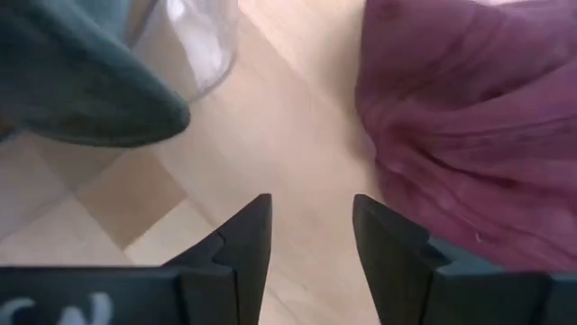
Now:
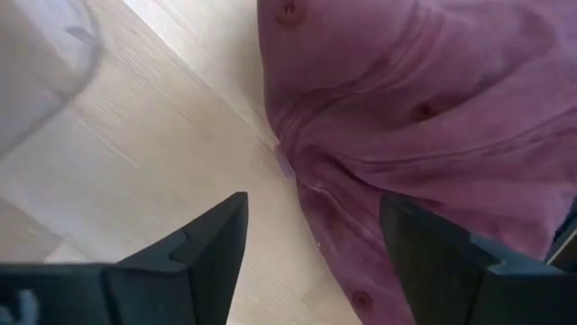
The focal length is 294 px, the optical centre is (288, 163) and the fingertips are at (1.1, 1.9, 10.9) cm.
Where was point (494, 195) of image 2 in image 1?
[570, 173]
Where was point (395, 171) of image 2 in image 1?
[467, 150]
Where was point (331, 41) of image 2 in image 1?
[418, 30]
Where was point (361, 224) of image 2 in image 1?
[437, 195]
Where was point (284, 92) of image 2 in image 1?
[374, 80]
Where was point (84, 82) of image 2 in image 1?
[222, 78]
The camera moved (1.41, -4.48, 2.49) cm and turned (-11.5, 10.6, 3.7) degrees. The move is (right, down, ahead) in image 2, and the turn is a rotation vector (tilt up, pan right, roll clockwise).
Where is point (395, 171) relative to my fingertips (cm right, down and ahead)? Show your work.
Match in image 1: (467, 150)
Lens distortion: small
Without the rotation = (467, 150) rotated by (11.5, -10.6, -3.7) degrees = (401, 84)
Disparity in y = 84 - 171 = -87 px
Pixels from centre = 84 - 163 = -79 px
Depth = (focal length * move down - pixels from centre * move ahead) / disparity = (294 * (-4.48) - (-79) * 2.49) / (-87) = (-1317.12 - (-196.71)) / (-87) = -1120.41 / (-87) = 12.9 cm
Right of the camera = (x - centre x) * depth / focal length = (395 - 288) * 12.9 / 294 = 4.7 cm
Down from the camera = (y - centre y) * depth / focal length = (171 - 163) * 12.9 / 294 = 0.4 cm
From the fingertips = (right, down, depth) - fingertips = (4.7, 0.4, 12.9) - (1.1, 1.9, 10.9) = (3.6, -1.5, 2.0) cm
Between the fingers? no
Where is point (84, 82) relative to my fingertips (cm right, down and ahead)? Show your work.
Match in image 1: (222, 78)
Lens distortion: small
Without the rotation = (222, 78) rotated by (11.5, -10.6, -3.7) degrees = (144, 8)
Disparity in y = 8 - 82 = -74 px
Pixels from centre = 8 - 163 = -155 px
Depth = (focal length * move down - pixels from centre * move ahead) / disparity = (294 * (-4.48) - (-155) * 2.49) / (-74) = (-1317.12 - (-385.95)) / (-74) = -931.17 / (-74) = 12.6 cm
Right of the camera ~ -8.9 cm
Down from the camera ~ -3.5 cm
From the fingertips = (right, down, depth) - fingertips = (-8.9, -3.5, 12.6) - (1.1, 1.9, 10.9) = (-10.0, -5.4, 1.7) cm
Between the fingers? no
